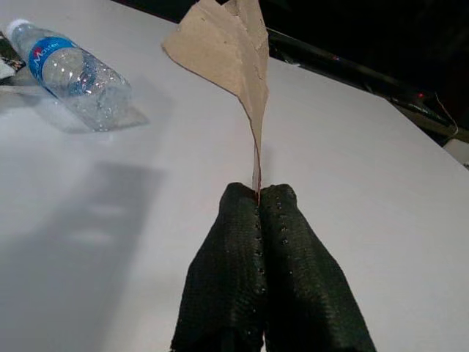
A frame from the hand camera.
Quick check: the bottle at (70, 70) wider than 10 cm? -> no
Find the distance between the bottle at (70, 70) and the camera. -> ~10.3 in
